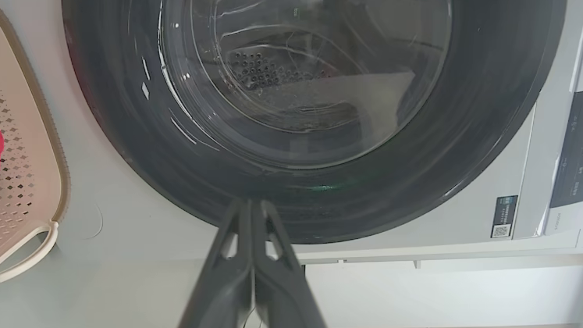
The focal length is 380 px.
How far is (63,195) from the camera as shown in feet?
1.162

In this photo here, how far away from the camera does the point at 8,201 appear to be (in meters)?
0.330

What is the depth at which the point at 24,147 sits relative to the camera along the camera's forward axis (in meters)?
0.341

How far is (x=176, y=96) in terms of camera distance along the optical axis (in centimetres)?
39.6
